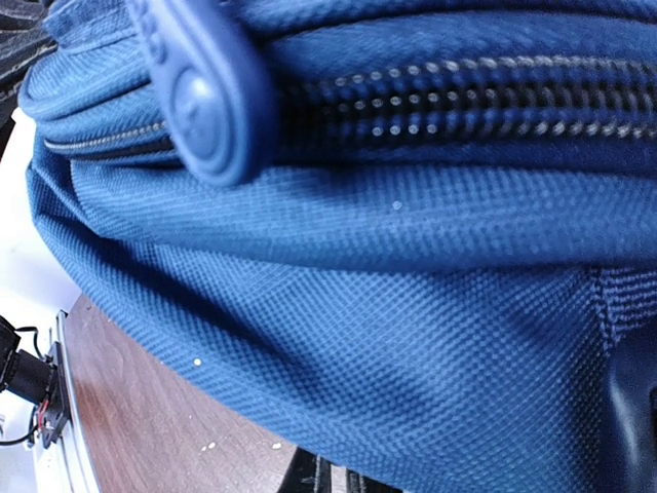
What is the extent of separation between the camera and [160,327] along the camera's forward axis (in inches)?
1.96

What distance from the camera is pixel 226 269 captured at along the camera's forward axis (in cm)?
5.7

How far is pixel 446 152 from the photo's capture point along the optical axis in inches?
1.36

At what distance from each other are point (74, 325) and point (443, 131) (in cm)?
58.5

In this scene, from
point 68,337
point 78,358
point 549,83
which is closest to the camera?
point 549,83

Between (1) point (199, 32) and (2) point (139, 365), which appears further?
(2) point (139, 365)

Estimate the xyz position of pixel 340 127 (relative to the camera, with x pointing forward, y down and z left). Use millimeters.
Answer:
(35, -12, -1)

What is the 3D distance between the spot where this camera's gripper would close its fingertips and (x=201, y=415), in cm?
14.6

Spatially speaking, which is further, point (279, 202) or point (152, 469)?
point (152, 469)

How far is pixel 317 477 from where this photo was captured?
0.200ft

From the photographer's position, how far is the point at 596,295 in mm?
38

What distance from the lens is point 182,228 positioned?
0.159 ft

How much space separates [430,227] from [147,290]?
47 mm

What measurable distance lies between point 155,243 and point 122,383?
29.0 cm

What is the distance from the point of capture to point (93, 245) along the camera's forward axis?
59mm

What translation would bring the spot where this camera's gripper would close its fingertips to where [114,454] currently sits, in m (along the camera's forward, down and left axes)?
(0.122, 0.121, 0.185)

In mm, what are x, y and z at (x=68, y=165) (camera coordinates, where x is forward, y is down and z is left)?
(63, -18, 62)

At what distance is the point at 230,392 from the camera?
4.6 centimetres

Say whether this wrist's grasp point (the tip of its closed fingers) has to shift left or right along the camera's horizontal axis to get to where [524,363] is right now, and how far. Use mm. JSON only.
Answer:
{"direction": "right", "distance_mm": 22}

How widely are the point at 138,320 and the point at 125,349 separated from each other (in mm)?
313

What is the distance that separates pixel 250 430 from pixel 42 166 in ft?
0.55

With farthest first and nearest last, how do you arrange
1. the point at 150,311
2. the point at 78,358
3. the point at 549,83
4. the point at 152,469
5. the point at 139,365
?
the point at 78,358 > the point at 139,365 > the point at 152,469 > the point at 150,311 > the point at 549,83

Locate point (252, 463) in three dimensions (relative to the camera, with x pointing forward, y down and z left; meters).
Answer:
(0.158, 0.117, 0.044)

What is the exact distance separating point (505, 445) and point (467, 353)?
0.01 metres

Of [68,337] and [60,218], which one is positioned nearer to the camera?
[60,218]

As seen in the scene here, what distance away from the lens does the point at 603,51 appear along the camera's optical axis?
25 millimetres

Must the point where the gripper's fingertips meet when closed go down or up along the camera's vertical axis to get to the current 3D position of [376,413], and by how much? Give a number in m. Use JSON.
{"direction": "up", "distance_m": 0.033}
